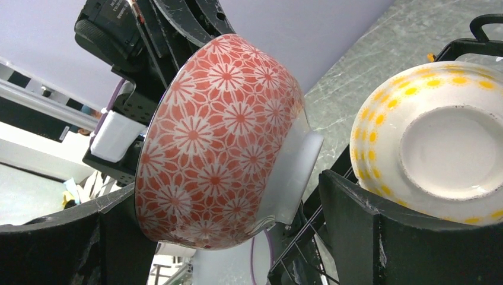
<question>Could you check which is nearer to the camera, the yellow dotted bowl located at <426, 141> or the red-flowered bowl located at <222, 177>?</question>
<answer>The red-flowered bowl</answer>
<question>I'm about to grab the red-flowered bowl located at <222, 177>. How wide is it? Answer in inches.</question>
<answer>2.7 inches</answer>
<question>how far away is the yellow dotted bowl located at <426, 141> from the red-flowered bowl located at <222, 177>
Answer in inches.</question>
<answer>4.8 inches</answer>
